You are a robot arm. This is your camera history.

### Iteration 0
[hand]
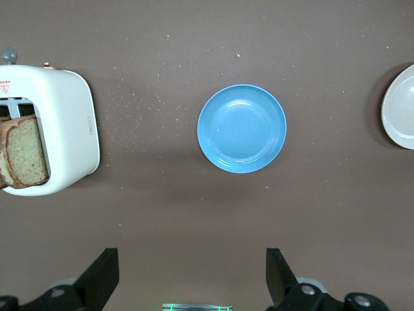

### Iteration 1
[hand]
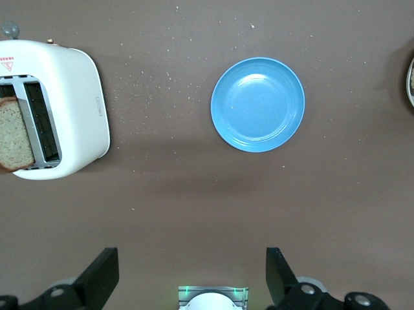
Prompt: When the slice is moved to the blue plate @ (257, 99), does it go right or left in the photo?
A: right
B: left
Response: A: right

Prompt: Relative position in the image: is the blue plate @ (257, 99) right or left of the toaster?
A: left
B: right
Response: B: right

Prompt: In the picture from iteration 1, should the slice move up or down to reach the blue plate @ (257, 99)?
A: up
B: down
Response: A: up

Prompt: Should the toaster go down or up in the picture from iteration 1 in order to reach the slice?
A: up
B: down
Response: B: down

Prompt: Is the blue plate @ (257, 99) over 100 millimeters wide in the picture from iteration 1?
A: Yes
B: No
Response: A: Yes

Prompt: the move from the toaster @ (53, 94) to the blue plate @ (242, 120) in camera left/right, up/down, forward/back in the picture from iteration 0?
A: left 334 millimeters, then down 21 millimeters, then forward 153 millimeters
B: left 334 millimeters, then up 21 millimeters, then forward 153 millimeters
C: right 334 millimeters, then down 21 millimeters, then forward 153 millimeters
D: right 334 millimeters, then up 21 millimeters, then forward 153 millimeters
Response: C: right 334 millimeters, then down 21 millimeters, then forward 153 millimeters

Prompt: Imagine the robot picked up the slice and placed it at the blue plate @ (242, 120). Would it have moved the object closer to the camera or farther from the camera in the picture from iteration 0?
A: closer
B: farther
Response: B: farther

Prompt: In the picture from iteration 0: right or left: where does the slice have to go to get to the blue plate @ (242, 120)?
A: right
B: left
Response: A: right

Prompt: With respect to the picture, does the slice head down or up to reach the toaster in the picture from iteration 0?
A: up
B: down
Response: A: up

